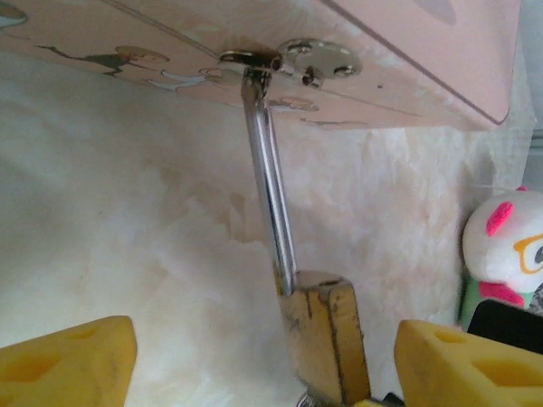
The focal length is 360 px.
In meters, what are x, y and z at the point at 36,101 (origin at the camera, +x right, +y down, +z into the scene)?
(-0.069, -0.030, 0.102)

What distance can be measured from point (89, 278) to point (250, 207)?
76 millimetres

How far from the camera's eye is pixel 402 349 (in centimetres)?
9.2

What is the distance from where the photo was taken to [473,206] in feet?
1.445

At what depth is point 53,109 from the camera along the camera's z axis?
0.106m

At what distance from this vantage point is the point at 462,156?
390 mm

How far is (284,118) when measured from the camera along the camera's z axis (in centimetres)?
17.5

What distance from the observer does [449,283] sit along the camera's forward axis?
1.329 ft

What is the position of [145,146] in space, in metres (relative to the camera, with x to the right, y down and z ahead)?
(-0.046, -0.021, 0.128)

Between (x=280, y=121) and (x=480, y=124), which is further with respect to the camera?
(x=280, y=121)

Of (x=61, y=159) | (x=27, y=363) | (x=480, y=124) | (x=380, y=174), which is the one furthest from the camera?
(x=380, y=174)

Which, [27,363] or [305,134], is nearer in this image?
[27,363]

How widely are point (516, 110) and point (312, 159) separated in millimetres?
513

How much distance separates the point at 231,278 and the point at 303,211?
58mm

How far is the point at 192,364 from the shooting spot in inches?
6.07

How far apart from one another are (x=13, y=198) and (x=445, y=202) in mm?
366

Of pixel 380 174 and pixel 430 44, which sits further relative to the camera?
pixel 380 174

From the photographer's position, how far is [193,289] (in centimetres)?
15.0

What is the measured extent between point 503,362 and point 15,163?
13.1cm

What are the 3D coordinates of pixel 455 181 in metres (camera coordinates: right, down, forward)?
(0.196, -0.024, 0.382)

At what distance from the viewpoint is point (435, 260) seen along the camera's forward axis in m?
0.364

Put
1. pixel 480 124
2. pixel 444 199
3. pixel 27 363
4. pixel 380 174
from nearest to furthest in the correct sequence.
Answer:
pixel 27 363 → pixel 480 124 → pixel 380 174 → pixel 444 199

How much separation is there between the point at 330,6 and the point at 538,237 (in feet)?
1.323
